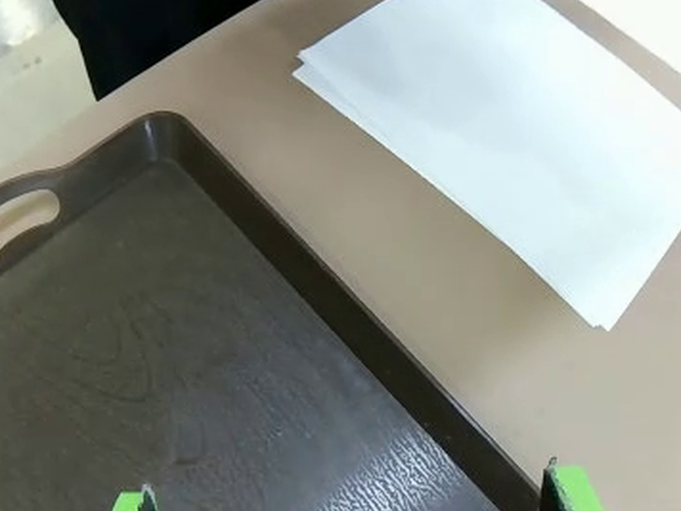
In the depth comparison of the point at [261, 44] and the point at [85, 14], the closer one is the point at [261, 44].
The 3D distance between the point at [261, 44] and the point at [676, 337] comes to 385 mm.
Out of the point at [431, 477] and the point at [433, 108], closest to the camera is the point at [431, 477].
The real-world distance between the point at [483, 429] and the point at [270, 75] is approximately 304 mm.
Of the point at [483, 429] and the point at [270, 75], the one nearer the lens is the point at [483, 429].
From where the picture was taken, the point at [676, 337] is about 456 mm away.
